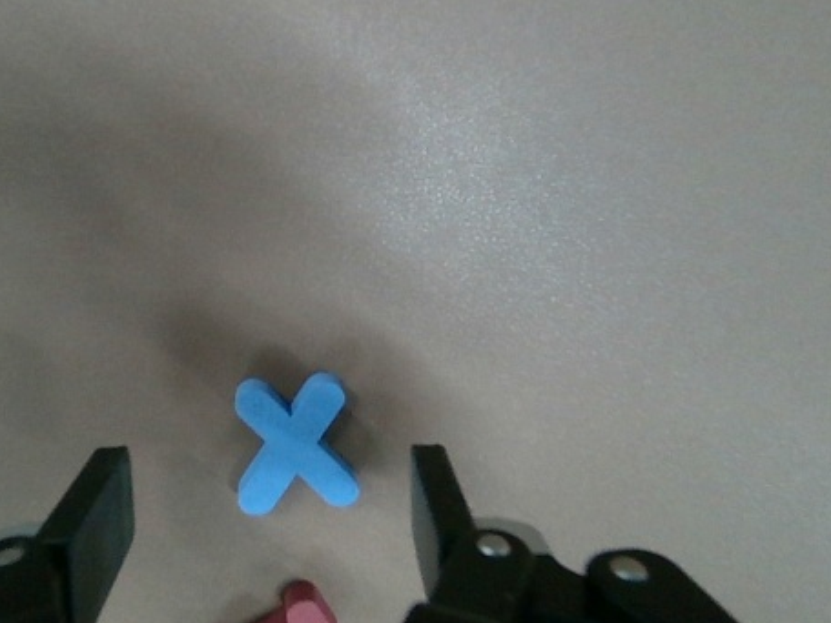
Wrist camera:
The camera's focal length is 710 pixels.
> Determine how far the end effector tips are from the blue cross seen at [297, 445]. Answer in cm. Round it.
1 centimeter.
